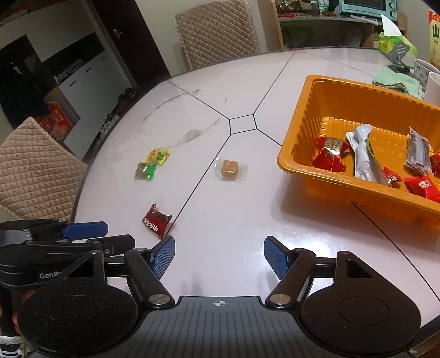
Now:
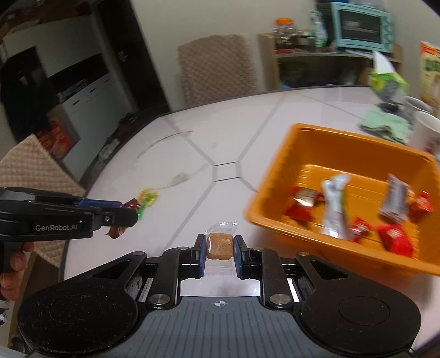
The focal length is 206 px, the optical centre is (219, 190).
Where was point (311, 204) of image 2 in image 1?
[339, 153]
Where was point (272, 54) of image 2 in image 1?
[275, 18]
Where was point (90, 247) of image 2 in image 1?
[97, 218]
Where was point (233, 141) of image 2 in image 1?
[246, 96]
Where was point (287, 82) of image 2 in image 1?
[291, 46]
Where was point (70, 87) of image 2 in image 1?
[66, 69]
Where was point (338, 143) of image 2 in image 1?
[358, 94]
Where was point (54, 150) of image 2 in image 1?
[54, 133]
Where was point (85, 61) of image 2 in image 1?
[79, 42]
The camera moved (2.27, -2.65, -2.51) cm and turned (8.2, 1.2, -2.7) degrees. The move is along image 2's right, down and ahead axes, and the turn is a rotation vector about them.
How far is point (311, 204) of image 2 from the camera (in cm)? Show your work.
In image 1: (339, 153)
Lens distortion: too large to triangulate
Estimated depth: about 24.5 cm
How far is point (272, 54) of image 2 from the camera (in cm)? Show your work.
In image 1: (275, 18)
Lens distortion: too large to triangulate
Estimated depth: about 83.9 cm
